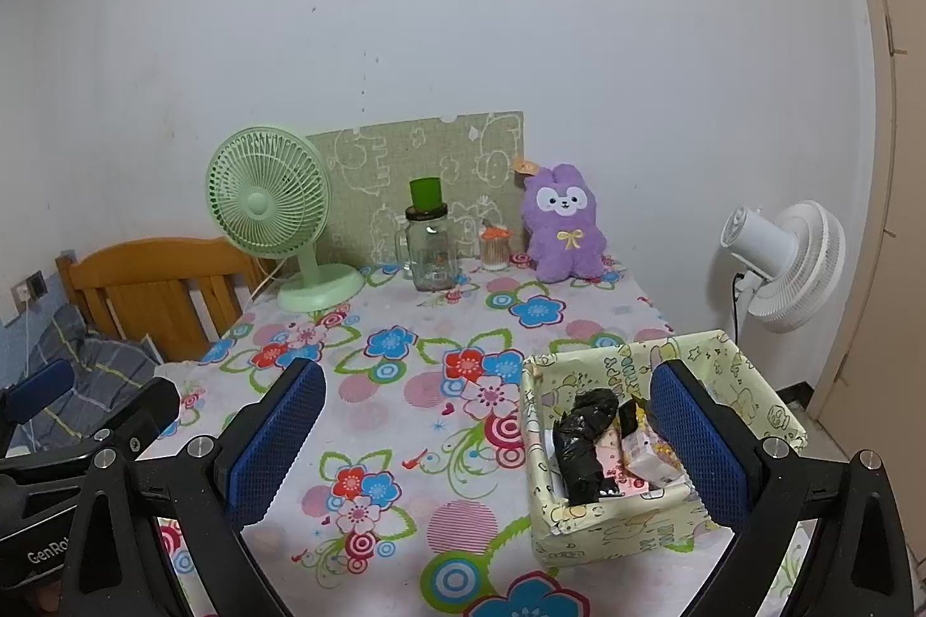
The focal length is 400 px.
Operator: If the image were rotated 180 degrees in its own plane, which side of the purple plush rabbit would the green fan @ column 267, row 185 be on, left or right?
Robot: right
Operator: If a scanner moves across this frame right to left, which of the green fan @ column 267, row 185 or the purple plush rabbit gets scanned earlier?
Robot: the purple plush rabbit
